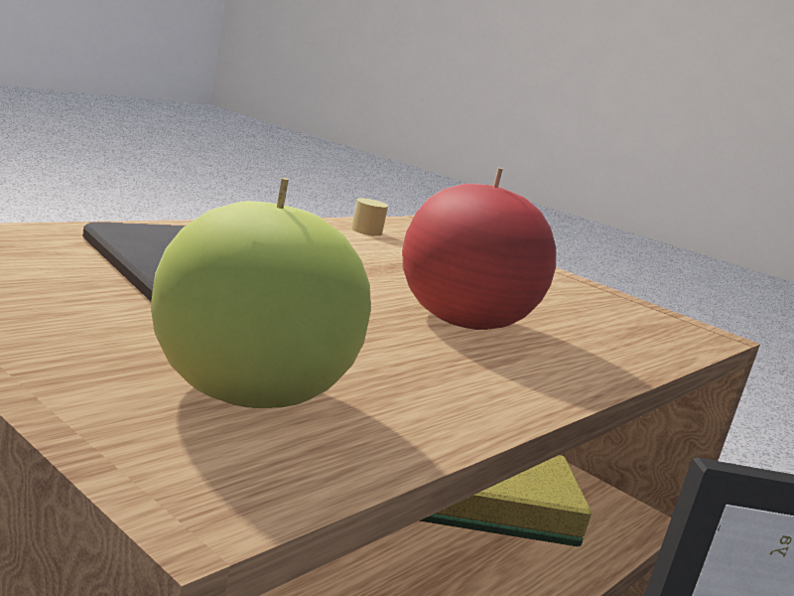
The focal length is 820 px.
The nearer to the camera, of the cap at (369,217) and the surface at (770,502), is the surface at (770,502).
The surface at (113,94) sits 4.38 m from the camera.
The 3D distance between the surface at (113,94) and the surface at (407,120) comes to 1.59 m.
A straight line from the cap at (369,217) to the surface at (770,502) would be 0.40 m long.
The distance from the camera to the surface at (407,120) is 4.20 m.
In this image, the depth of the surface at (683,154) is roughly 3.47 m.
Looking through the camera, the surface at (565,262) is about 2.70 m away.
